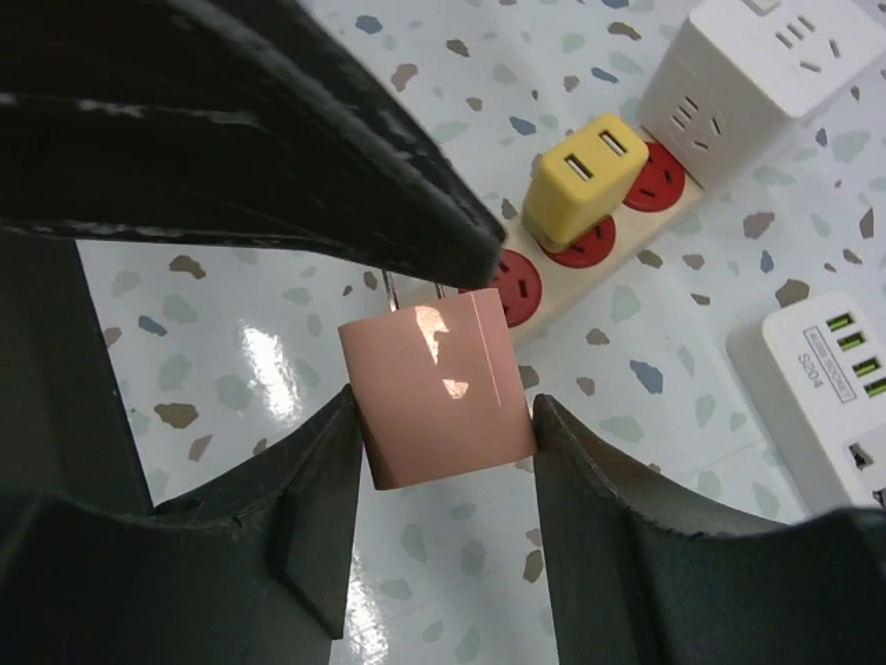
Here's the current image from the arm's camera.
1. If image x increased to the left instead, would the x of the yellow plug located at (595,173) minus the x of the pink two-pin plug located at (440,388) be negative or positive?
negative
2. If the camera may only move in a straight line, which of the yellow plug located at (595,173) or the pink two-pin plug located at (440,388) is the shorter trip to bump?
the pink two-pin plug
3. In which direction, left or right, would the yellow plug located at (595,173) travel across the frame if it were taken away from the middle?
right
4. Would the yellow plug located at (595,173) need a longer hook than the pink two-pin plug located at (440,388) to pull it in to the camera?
yes
